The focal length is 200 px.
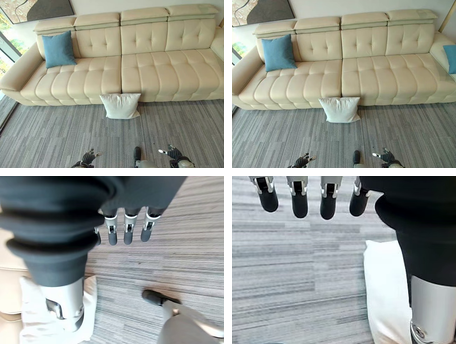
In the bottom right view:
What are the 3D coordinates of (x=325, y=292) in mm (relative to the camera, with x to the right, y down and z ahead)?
(-64, 111, 674)

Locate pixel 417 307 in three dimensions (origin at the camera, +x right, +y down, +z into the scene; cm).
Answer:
(2.4, 1.6, 7.1)

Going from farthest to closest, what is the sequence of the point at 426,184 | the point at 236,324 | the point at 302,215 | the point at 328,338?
1. the point at 328,338
2. the point at 236,324
3. the point at 302,215
4. the point at 426,184

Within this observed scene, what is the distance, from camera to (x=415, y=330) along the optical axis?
0.256 ft

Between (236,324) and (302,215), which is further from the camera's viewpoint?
(236,324)

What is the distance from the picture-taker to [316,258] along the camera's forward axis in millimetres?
666

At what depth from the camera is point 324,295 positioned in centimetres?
67.2

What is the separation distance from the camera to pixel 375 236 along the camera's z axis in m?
0.79

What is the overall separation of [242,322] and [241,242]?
0.23 meters

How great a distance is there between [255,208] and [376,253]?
1.389ft

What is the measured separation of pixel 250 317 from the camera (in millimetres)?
552

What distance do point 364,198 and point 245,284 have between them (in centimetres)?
51.1

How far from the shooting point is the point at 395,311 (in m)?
0.63

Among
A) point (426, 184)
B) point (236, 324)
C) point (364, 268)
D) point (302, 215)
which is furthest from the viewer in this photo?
point (364, 268)

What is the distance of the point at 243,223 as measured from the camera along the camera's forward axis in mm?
559

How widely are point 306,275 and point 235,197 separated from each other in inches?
12.67

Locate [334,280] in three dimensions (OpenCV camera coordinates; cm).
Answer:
(-3.3, 7.2, 69.5)

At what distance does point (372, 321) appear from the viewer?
0.69m

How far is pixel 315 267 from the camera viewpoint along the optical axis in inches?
26.09

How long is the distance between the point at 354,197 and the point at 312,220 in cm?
53.0

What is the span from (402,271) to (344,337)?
297 mm

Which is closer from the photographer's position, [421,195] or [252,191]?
[421,195]

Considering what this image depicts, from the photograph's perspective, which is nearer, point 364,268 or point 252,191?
point 252,191
